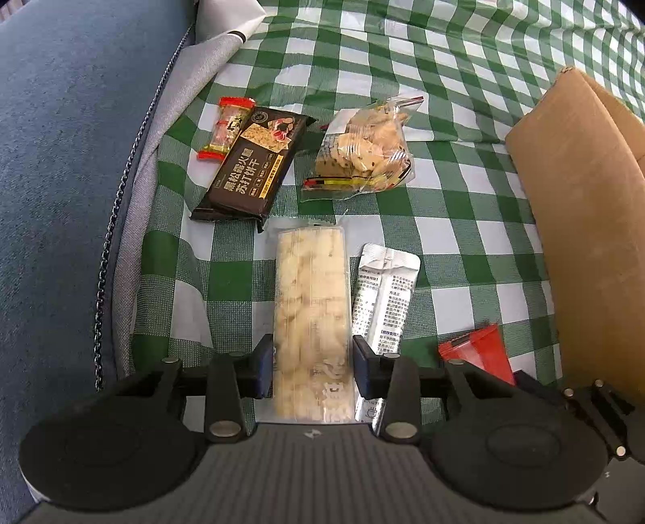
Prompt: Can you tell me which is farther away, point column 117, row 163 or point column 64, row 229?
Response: Point column 117, row 163.

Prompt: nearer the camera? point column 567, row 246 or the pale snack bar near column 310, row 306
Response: The pale snack bar near column 310, row 306.

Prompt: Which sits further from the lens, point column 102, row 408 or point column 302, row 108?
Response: Point column 302, row 108.

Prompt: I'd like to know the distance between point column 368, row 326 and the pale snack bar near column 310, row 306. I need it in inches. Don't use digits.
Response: Two inches.

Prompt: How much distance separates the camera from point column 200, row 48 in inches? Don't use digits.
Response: Eight inches.

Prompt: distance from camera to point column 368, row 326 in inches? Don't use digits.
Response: Seven inches.

